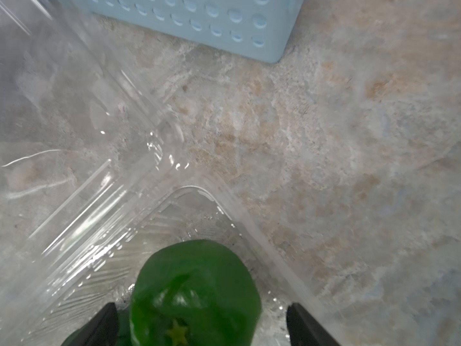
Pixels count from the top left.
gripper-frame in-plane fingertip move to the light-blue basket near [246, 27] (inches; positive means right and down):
[0.7, -4.4]
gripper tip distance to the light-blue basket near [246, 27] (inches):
5.9
